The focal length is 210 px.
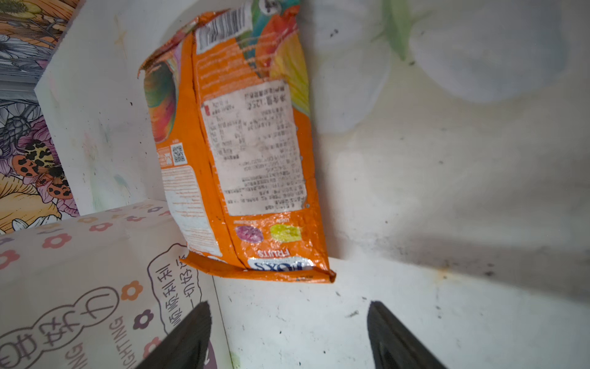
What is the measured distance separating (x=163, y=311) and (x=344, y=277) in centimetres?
15.4

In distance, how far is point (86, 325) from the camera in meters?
0.13

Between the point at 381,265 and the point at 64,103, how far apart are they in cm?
54.9

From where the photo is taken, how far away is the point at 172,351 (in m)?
0.07

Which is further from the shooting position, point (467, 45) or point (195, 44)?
point (195, 44)

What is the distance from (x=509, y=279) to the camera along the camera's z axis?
0.268 feet

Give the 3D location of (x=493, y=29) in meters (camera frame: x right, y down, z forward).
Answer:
(0.067, -0.051, 0.068)

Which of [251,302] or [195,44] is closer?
[195,44]

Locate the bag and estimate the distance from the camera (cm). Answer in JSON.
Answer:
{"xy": [80, 271], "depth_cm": 13.7}

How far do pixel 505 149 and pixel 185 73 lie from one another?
0.15 meters

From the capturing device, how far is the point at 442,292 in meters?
0.10

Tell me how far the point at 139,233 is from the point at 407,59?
20.4cm

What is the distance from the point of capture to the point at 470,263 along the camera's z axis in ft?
0.29

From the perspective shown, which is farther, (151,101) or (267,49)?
(151,101)

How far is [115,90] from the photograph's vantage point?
0.24 metres

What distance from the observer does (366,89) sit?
0.09 m

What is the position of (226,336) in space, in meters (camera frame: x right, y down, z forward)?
(-0.070, 0.150, 0.234)

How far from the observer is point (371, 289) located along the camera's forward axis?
11.8 centimetres
